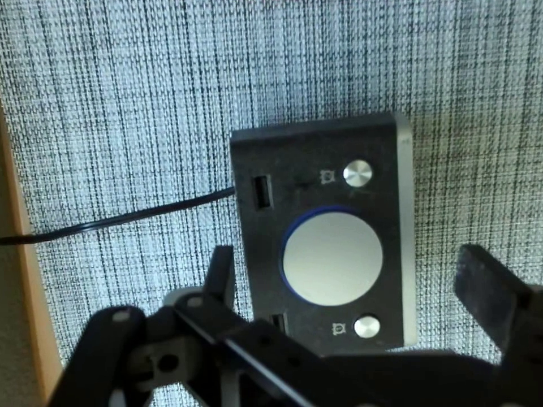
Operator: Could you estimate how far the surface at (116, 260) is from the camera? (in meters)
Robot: roughly 0.225 meters
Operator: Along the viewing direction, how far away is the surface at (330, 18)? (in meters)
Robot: roughly 0.197 meters
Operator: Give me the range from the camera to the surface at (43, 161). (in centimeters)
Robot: roughly 21.0 centimeters
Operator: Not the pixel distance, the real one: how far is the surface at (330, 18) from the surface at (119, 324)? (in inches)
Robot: roughly 6.5 inches
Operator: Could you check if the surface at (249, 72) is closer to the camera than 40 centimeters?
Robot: yes
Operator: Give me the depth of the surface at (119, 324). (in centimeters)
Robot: roughly 10.2 centimeters
